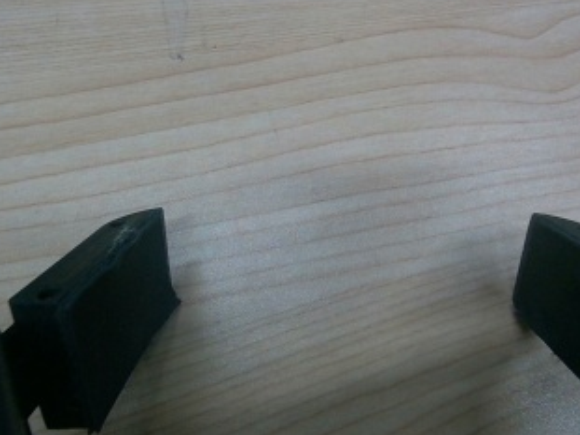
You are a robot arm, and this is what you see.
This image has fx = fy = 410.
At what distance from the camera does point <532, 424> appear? Maybe 86 millimetres.
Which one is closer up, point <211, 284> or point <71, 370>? Point <71, 370>, by the look of it.
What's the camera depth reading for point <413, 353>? About 94 millimetres from the camera.
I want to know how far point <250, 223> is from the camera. 110 millimetres from the camera.
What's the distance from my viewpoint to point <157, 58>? Maybe 136 millimetres.
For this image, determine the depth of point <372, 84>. Maybe 129 millimetres.
